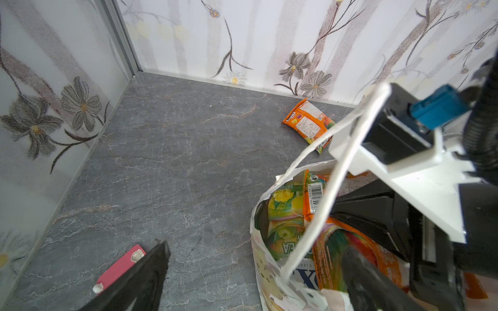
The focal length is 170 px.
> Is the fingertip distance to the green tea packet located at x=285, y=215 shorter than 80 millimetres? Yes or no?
No
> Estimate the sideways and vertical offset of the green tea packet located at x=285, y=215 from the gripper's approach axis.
42 millimetres right and 77 millimetres down
